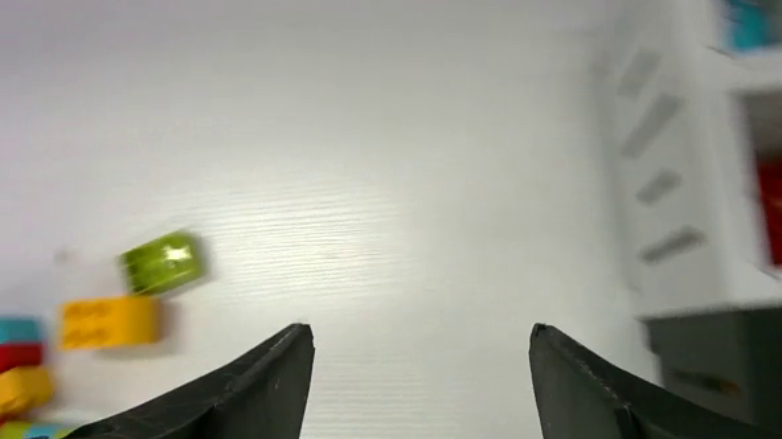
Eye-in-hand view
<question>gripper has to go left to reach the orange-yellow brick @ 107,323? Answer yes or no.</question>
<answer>yes</answer>
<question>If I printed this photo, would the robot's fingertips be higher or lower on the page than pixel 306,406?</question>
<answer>higher</answer>
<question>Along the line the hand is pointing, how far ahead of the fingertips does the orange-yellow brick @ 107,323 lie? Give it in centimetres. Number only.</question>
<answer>10.1</answer>
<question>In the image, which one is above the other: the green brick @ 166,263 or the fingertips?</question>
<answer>the green brick @ 166,263</answer>
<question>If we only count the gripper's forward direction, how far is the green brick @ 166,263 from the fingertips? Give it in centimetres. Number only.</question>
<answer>14.4</answer>
